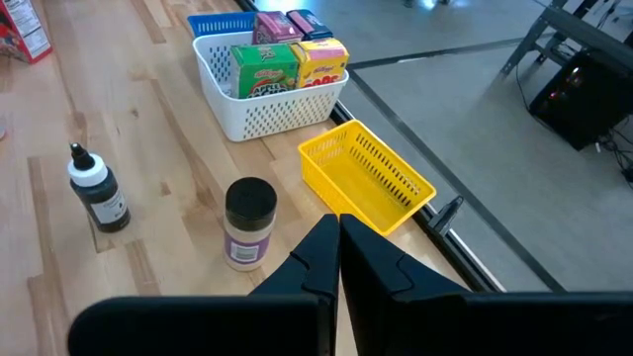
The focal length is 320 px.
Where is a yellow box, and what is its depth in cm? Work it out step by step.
Location: (321, 54)
Edges: (318, 40), (324, 83)
Apparent size = √((324 − 318)² + (83 − 40)²) = 43 px
Physical size ≈ 5.5 cm
Distance = focal length × physical size / apparent size = 320 × 5.5 / 43 = 40.9 cm
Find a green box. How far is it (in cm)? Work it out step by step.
Location: (264, 63)
Edges: (233, 72), (297, 69)
Apparent size = √((297 − 233)² + (72 − 69)²) = 64 px
Physical size ≈ 7.7 cm
Distance = focal length × physical size / apparent size = 320 × 7.7 / 64 = 38.5 cm
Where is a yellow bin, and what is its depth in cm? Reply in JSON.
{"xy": [370, 187], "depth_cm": 45.4}
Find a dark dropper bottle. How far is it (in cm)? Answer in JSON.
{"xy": [93, 181], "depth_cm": 28.1}
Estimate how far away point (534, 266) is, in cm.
145.3
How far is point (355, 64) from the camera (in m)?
2.185
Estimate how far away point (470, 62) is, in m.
2.541
